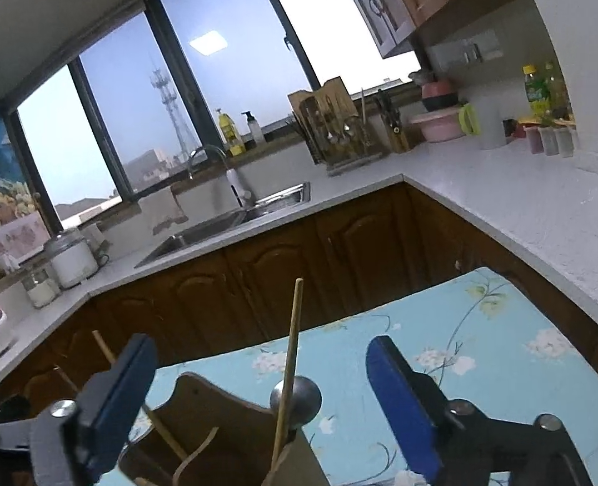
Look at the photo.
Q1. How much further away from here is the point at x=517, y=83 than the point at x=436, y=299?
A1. 457 millimetres

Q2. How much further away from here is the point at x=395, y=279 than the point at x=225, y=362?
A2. 720 millimetres

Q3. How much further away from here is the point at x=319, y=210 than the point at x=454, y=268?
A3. 320 millimetres

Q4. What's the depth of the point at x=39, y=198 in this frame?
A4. 1896 millimetres

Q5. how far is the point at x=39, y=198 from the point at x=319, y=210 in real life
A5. 2020 millimetres

